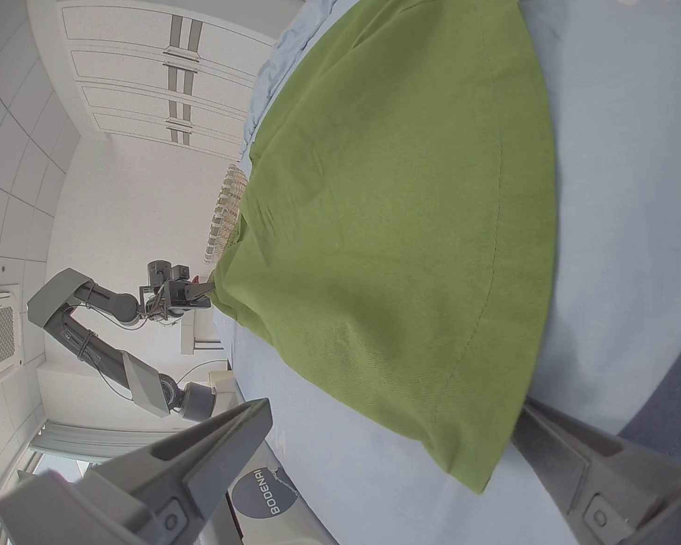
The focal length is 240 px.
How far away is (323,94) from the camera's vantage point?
14.6 cm

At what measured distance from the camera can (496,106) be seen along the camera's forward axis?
0.262 feet

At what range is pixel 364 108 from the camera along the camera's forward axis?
0.465 feet

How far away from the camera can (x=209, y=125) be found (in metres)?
1.781

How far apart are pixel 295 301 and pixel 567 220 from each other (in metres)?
0.151

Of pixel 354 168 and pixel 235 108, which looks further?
pixel 235 108

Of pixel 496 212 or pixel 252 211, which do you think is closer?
pixel 496 212

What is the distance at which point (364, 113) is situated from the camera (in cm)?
14.3

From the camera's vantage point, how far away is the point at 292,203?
0.212m

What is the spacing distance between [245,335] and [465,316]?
1.356ft

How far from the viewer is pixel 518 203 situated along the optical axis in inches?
2.77

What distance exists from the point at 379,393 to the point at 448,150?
11.5cm

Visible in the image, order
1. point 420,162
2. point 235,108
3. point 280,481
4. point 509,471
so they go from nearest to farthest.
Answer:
point 509,471, point 420,162, point 280,481, point 235,108

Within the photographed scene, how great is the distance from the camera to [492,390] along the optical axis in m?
0.063

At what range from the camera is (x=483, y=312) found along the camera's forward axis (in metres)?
0.077

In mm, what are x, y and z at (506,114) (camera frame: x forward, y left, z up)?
(76, -66, 67)

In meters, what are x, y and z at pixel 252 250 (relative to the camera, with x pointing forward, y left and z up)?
(0.288, 0.106, 0.027)

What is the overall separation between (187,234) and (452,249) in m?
3.485

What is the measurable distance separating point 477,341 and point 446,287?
26mm

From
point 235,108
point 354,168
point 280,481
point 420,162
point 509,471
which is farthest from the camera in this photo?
point 235,108

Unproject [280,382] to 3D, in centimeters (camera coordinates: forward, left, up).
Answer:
(24.8, 6.8, -11.8)

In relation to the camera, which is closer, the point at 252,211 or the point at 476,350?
the point at 476,350

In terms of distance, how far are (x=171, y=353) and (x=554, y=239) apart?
3.979m
